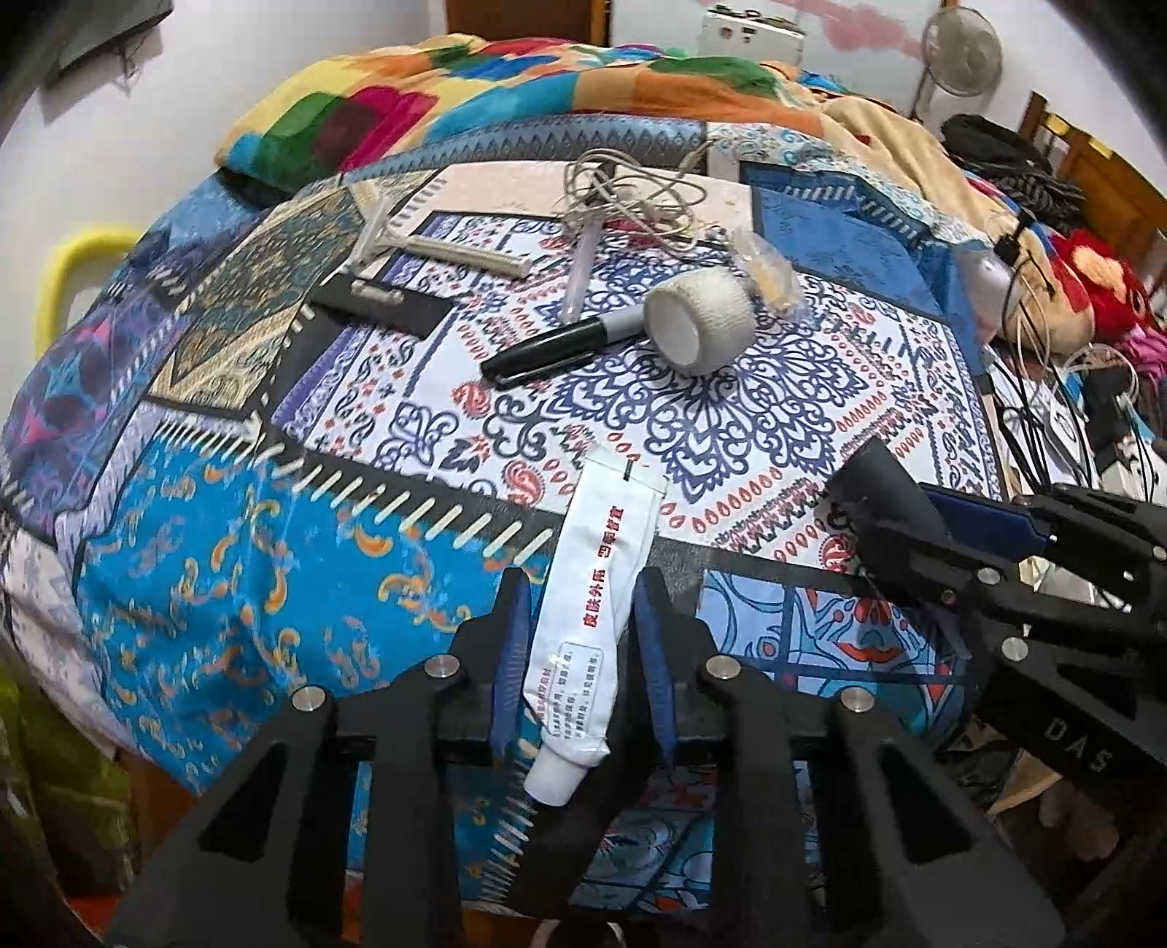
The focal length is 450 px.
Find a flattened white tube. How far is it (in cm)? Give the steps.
Position in the image: (591, 606)
Edges: (539, 618), (620, 636)
Size in the image = sqrt((620 - 539)**2 + (636 - 618)**2) = 83 px
Real size ~ 2.2 cm
Distance from the camera = focal length * real size / size in the image = 450 * 2.2 / 83 = 11.9 cm
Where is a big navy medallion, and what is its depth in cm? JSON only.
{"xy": [700, 409], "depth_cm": 15.8}
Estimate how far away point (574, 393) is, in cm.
16.0
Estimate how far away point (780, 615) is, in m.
0.121
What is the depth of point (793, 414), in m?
0.157
